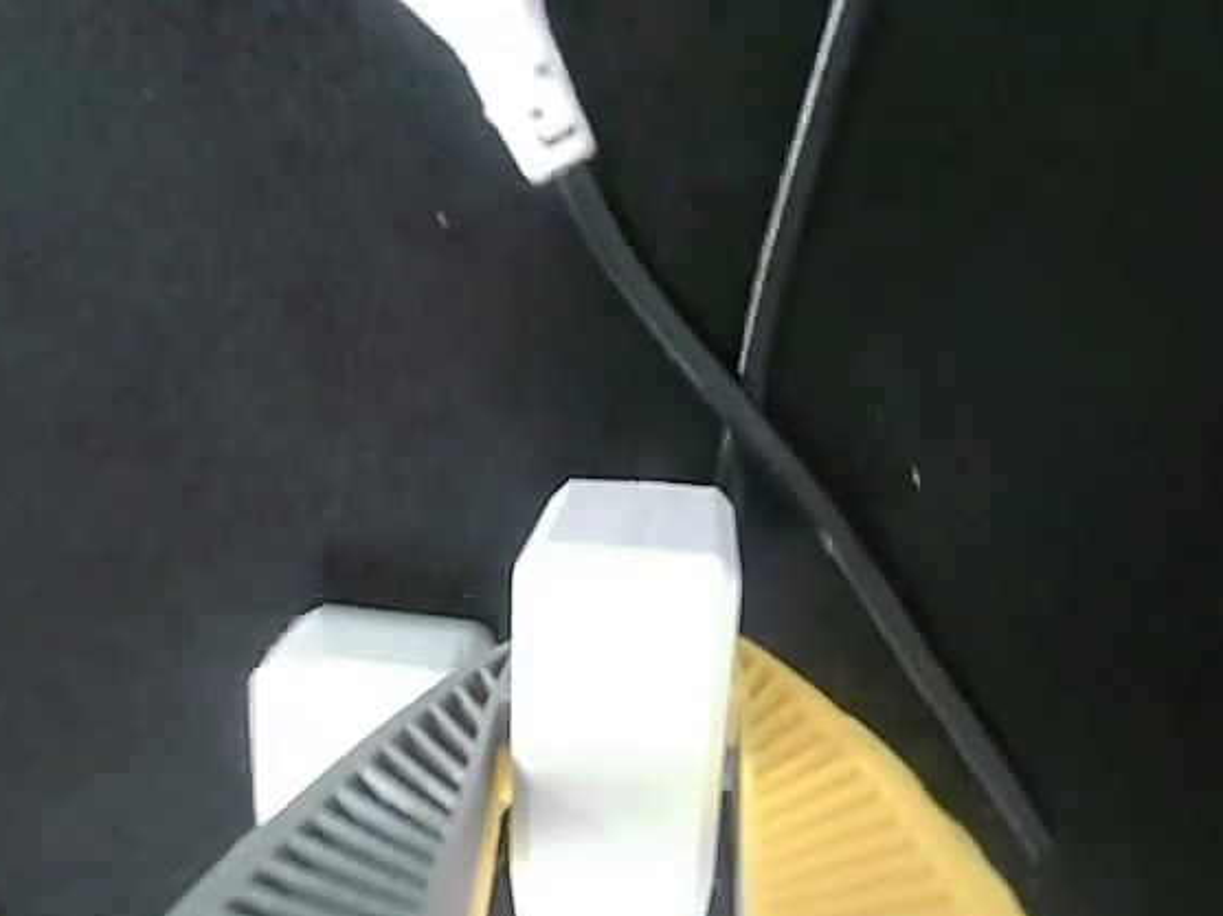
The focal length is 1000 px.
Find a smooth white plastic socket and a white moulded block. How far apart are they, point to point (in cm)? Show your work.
Smooth white plastic socket: pixel (499, 38), depth ≈ 12.2 cm
White moulded block: pixel (626, 576), depth ≈ 10.1 cm
Difference across the image ≈ 6.6 cm
Depth difference = 12.2 - 10.1 = 2.1 cm
Straight-line distance = √(difference across the image² + depth difference²) = √(6.6² + 2.1²) = 6.9 cm
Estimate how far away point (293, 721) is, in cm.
14.2
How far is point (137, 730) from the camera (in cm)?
16.9
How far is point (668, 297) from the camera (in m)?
0.139
